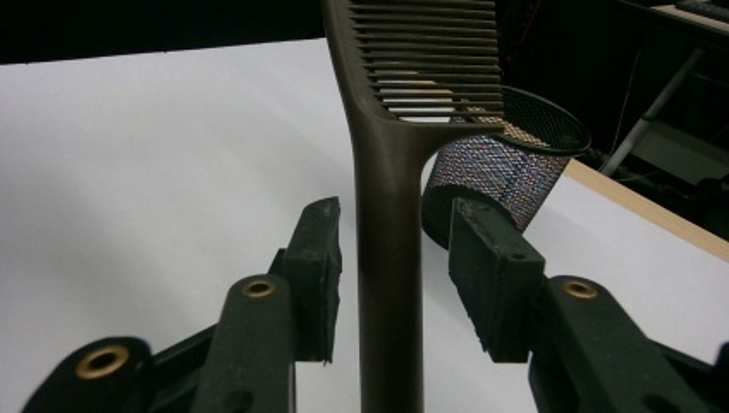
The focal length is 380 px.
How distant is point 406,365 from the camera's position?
0.348 feet

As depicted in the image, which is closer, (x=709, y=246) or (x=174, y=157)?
(x=174, y=157)

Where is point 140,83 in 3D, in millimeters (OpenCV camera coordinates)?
(-223, -122, 369)

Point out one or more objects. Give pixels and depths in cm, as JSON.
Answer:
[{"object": "brown comb", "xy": [391, 214], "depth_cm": 8.7}]

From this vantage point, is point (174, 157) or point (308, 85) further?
point (308, 85)

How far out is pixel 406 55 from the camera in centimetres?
9.3

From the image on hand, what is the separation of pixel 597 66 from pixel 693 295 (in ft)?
5.032

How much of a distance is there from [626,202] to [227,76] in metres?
0.468

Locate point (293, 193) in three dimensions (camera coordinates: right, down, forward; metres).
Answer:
(-0.054, -0.010, 0.289)

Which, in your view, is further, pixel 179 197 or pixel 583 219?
pixel 583 219

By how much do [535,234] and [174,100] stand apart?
0.350m

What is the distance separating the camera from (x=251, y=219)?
26.0cm

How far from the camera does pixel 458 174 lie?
9.56 inches

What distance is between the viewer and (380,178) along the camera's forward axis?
0.086 meters

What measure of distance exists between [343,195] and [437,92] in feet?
0.686

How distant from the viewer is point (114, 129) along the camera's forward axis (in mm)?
306

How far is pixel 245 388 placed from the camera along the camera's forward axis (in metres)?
0.048

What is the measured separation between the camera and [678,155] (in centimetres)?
133.5
